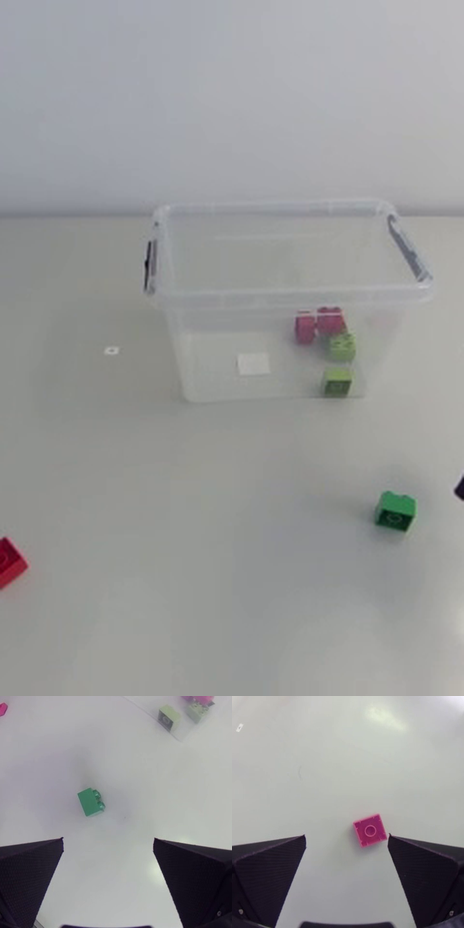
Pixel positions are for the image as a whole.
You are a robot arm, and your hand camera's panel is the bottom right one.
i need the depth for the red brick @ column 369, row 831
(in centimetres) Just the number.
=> 16.4
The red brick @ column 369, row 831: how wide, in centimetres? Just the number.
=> 3.3
